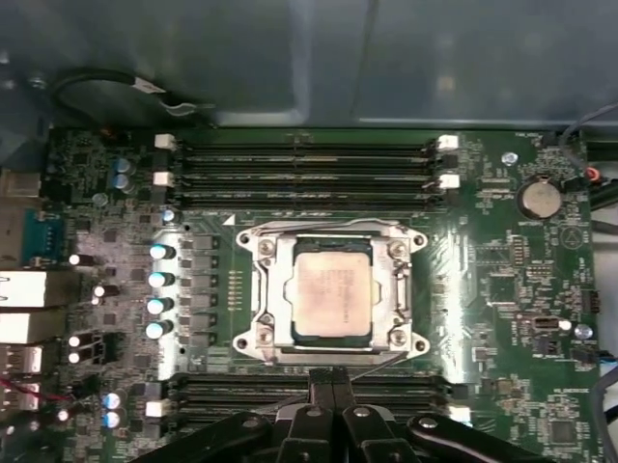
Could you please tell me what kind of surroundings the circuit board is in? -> The circuit board is mounted inside a grey metal case.
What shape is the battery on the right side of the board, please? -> The battery is round, like a coin.
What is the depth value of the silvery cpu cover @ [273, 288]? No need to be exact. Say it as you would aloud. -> eight inches
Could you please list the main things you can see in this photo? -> I can see a green circuit board with a processor in a metal socket frame, black memory slots, a coin battery, capacitors, ports, cables and a black gripper.
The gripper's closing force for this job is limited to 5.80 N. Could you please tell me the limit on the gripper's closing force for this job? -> The gripper's closing force is limited to 5.80 N.
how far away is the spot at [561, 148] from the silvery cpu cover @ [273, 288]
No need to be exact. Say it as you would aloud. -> seven inches
